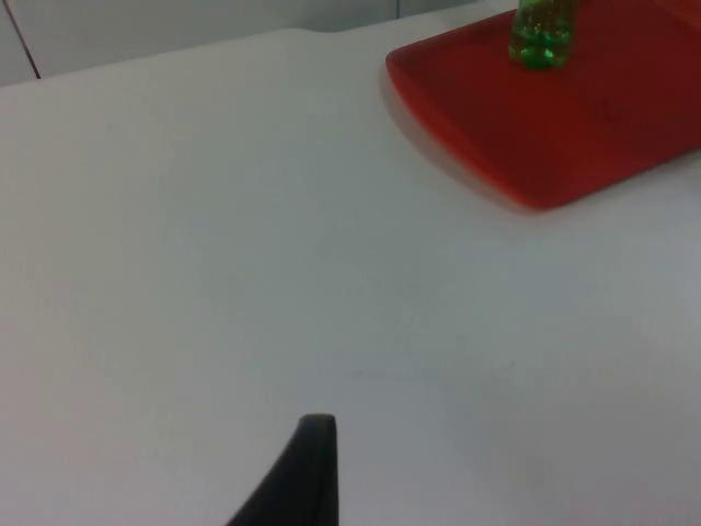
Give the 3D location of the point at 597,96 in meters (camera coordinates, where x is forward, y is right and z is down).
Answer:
(0.641, 0.230, -0.169)

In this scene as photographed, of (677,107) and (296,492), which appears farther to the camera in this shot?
(677,107)

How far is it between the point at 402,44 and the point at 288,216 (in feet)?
0.907

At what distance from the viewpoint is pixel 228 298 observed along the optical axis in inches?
19.74

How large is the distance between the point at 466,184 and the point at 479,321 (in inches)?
5.71

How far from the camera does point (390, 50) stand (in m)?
0.713

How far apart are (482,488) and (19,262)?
1.269 ft

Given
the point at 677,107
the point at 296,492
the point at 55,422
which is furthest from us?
the point at 677,107

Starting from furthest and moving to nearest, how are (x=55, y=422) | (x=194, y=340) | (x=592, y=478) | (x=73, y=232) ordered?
(x=73, y=232) → (x=194, y=340) → (x=55, y=422) → (x=592, y=478)

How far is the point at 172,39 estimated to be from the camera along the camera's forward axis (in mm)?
710

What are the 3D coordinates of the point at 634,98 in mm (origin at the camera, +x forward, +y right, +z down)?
(640, 264, -167)

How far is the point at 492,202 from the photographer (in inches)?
22.05

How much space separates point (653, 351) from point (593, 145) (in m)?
0.214

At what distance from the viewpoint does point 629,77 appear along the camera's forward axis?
2.168 ft

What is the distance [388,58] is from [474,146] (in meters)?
0.161

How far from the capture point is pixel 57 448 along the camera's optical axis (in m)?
0.427

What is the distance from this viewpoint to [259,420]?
43.6 cm

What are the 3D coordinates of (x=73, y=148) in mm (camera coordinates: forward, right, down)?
(621, -257, -116)

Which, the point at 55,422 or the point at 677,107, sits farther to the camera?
the point at 677,107

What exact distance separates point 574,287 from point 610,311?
3.1cm

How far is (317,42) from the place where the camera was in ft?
2.377

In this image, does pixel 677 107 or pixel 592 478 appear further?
pixel 677 107

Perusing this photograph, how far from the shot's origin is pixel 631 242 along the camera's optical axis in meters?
0.526
